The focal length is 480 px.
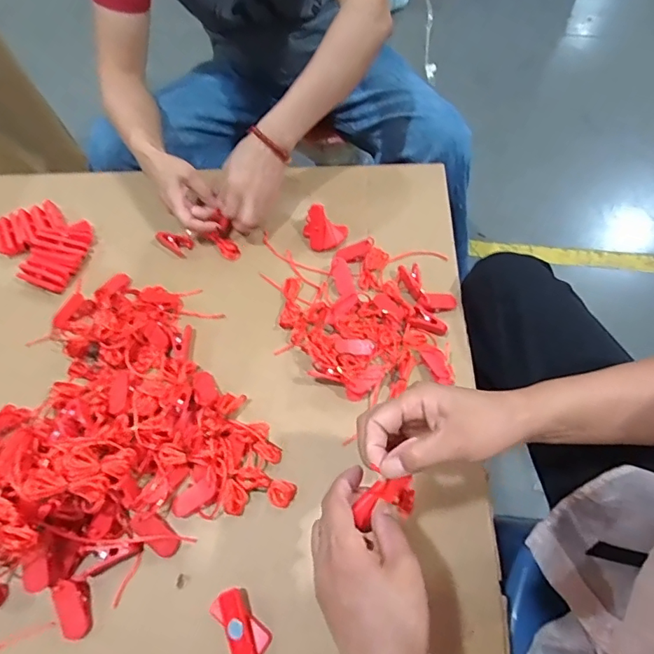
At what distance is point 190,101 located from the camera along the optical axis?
80.0 cm

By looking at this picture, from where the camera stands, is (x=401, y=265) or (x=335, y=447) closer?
(x=335, y=447)

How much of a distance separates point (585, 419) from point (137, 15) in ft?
2.510

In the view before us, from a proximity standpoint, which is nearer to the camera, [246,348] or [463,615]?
[463,615]

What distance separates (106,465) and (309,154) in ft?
2.467

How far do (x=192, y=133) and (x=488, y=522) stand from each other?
71.4 centimetres

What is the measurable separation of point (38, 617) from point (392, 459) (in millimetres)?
375

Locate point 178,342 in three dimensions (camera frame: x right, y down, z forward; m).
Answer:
(-0.167, 0.015, 0.575)

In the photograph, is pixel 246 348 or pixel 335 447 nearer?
pixel 335 447

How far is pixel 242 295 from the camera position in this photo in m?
0.621

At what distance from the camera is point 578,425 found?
363 mm

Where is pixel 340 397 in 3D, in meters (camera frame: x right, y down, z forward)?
(0.017, 0.077, 0.552)

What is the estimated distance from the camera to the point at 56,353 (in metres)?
0.609

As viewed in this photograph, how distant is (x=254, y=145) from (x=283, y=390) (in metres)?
0.298

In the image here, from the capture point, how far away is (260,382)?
0.564 meters

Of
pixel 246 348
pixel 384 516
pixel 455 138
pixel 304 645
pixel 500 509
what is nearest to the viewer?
pixel 384 516

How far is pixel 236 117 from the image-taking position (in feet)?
2.770

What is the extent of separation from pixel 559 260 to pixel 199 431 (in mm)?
920

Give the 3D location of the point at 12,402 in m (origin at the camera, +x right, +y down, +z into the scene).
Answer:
(-0.348, 0.080, 0.589)

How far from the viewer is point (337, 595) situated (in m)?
0.324

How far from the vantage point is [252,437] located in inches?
20.48

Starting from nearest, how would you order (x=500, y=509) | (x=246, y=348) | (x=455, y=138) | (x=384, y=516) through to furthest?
(x=384, y=516) < (x=246, y=348) < (x=455, y=138) < (x=500, y=509)

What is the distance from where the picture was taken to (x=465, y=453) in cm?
33.3
